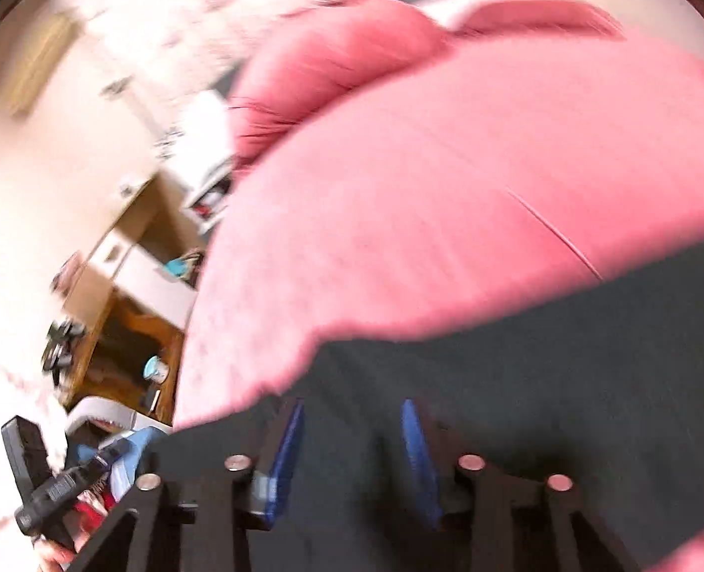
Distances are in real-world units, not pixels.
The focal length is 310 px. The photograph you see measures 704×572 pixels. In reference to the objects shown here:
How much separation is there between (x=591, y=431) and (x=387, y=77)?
3.170 feet

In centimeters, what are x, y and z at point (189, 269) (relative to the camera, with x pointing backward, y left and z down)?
(-170.0, 99.3, -12.2)

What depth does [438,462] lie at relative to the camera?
7.4cm

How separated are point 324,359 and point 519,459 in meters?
0.191

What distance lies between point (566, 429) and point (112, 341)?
5.621 feet

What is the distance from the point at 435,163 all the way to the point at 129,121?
81.61 inches

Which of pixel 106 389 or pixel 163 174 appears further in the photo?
pixel 163 174

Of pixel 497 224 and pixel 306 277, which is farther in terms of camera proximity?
pixel 306 277

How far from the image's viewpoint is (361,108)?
70.7 cm

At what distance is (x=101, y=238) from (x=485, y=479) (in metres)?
1.712

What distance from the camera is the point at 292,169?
2.168 feet

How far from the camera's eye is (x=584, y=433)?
0.446 ft

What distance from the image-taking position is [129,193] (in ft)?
5.438

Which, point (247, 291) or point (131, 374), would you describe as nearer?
point (247, 291)

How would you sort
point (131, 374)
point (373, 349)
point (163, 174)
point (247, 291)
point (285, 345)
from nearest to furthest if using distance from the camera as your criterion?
point (373, 349) → point (285, 345) → point (247, 291) → point (131, 374) → point (163, 174)

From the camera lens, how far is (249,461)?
75 millimetres

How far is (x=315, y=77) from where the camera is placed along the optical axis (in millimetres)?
761

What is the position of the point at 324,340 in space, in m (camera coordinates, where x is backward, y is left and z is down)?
(-0.297, 0.027, 0.053)

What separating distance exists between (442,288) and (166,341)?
1475 mm

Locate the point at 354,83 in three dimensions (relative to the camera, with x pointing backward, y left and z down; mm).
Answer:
(-785, -6, -617)

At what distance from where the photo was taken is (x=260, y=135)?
0.845 m

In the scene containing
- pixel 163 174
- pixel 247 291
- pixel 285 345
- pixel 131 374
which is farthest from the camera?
pixel 163 174

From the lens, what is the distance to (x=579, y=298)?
0.187 metres
